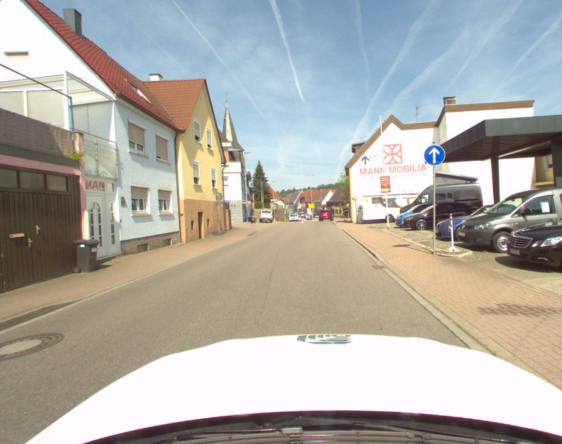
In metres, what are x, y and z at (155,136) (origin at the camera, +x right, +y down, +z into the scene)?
(-5.86, -4.09, 16.64)

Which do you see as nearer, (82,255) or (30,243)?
(30,243)

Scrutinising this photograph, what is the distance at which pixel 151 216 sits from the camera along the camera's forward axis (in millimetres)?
15779

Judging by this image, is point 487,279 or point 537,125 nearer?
point 487,279

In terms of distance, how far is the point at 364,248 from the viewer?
41.8 ft

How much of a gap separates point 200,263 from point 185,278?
2.60m

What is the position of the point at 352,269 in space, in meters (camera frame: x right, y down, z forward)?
(1.90, 1.21, 8.54)

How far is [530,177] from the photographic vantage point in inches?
1081

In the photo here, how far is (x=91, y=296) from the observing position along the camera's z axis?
7472 mm

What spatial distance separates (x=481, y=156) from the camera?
59.3 feet

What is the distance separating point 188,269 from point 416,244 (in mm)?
7569

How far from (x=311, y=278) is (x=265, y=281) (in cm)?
106

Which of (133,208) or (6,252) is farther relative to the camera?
(133,208)

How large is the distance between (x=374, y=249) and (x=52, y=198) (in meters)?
9.72

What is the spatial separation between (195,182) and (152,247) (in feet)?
19.8

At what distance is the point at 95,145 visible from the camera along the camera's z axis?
1200 centimetres

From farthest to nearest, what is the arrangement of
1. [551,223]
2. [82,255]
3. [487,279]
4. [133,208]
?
[133,208], [82,255], [551,223], [487,279]

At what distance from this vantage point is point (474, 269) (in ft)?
23.7

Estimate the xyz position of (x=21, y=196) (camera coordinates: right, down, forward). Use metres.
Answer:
(-6.05, -0.63, 8.66)

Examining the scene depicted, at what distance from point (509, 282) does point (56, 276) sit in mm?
10821

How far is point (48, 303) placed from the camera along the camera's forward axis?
22.2ft

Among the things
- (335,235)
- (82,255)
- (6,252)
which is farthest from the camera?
(335,235)

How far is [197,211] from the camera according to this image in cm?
2098
